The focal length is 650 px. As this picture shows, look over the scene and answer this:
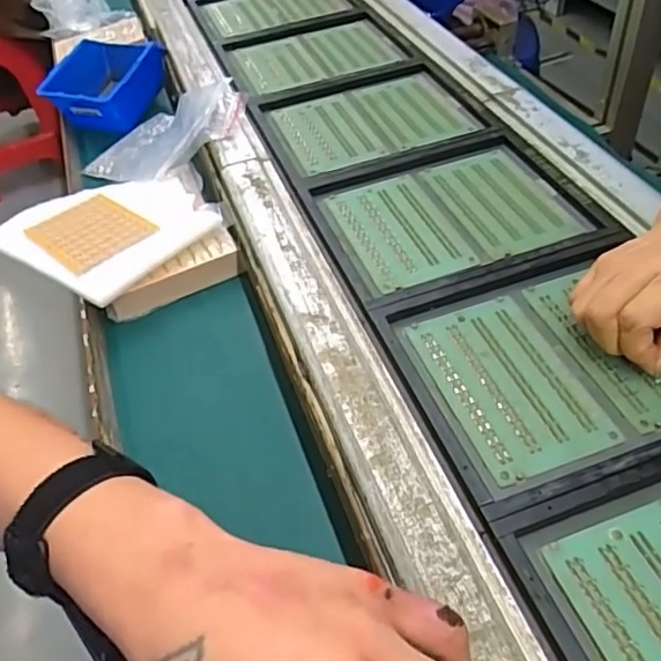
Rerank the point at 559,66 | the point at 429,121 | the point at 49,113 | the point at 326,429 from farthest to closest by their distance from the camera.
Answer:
the point at 559,66, the point at 49,113, the point at 429,121, the point at 326,429

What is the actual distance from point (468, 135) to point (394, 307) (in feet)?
0.792

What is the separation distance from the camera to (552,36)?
235.0 centimetres

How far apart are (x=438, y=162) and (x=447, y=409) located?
0.286 m

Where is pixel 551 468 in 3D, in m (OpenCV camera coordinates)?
(0.131, 0.082, 0.383)

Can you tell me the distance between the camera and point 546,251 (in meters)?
0.505

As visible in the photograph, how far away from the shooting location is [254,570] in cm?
24.2

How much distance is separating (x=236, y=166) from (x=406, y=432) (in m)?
0.340

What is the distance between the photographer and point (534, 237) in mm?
520

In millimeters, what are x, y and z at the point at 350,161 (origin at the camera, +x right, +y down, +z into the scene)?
(20, -163, 626)

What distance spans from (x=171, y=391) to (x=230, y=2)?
0.641 m

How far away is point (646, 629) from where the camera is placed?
1.029 ft

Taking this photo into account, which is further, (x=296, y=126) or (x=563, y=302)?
(x=296, y=126)

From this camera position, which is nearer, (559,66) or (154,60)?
(154,60)

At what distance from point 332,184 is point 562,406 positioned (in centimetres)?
29.7

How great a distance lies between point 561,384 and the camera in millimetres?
427

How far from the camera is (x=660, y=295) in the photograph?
393mm

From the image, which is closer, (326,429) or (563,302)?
(326,429)

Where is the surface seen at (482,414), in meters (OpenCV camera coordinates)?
(0.097, 0.053, 0.413)

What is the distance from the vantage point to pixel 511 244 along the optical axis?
1.702 feet

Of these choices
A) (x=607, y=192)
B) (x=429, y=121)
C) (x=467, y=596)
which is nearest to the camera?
(x=467, y=596)

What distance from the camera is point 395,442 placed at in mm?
393

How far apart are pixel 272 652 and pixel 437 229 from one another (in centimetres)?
39.2
